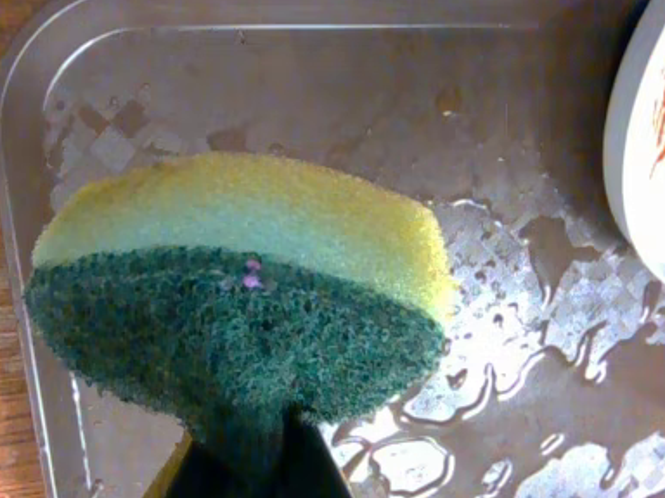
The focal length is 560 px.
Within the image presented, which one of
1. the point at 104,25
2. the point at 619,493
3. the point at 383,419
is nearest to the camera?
the point at 104,25

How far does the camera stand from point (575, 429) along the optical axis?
31.0cm

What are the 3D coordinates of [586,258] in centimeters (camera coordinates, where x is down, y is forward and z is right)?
(0.4, 27.7, 11.6)

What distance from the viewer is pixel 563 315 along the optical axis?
28.3 centimetres

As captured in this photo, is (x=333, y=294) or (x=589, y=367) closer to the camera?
(x=333, y=294)

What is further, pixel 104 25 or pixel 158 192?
pixel 104 25

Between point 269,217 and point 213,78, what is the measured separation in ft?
0.451

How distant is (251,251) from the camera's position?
6.4 centimetres

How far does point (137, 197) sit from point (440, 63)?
7.01 inches

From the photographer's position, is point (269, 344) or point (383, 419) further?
point (383, 419)

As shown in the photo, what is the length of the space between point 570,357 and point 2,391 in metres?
0.256

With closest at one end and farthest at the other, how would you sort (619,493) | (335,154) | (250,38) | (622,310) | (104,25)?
(104,25)
(250,38)
(335,154)
(622,310)
(619,493)

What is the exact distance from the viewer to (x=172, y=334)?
69 millimetres

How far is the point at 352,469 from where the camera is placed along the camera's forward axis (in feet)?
0.859

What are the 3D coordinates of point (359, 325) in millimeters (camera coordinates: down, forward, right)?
(9, 71, 3)

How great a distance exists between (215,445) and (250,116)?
143mm

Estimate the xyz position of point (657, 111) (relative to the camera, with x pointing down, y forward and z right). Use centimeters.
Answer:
(-5.8, 24.8, 13.4)

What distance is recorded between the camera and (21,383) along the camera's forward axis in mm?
195

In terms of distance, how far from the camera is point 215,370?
0.073 m

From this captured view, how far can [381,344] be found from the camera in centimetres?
7.4

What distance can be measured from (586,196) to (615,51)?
62 mm

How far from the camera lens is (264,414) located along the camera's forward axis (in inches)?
3.02
